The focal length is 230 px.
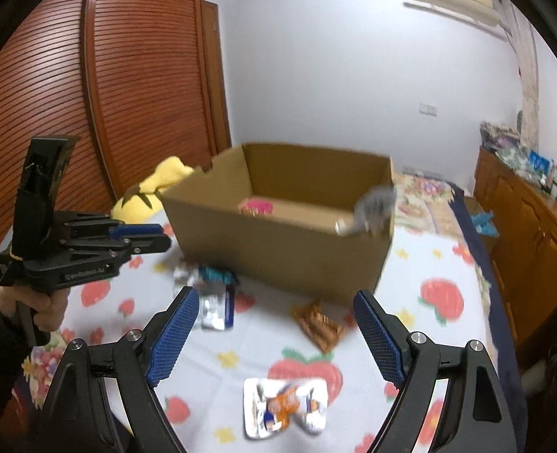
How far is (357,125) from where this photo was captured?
1.772 m

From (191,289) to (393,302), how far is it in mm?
259

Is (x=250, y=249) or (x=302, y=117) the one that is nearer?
(x=250, y=249)

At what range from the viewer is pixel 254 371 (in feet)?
0.681

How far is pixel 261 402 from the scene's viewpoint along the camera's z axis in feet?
0.577

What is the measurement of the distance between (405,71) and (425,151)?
2.400 ft

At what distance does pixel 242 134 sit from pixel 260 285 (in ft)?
7.431

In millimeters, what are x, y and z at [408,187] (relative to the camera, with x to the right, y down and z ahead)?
(732, -221, 1106)

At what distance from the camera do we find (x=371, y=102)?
1.597 meters

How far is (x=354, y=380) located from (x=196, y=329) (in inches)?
7.78

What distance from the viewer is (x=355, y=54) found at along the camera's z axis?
1394 millimetres

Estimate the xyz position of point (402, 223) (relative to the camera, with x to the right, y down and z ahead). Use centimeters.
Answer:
(52.9, -1.2, 85.8)

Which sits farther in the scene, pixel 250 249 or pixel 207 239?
pixel 207 239

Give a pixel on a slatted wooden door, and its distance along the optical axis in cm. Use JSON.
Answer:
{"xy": [135, 77], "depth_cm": 66.5}

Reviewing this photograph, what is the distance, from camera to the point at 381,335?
0.263 feet

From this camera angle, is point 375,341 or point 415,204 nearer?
point 375,341

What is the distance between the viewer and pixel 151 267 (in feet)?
1.126

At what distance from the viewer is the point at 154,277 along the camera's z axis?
0.326 meters
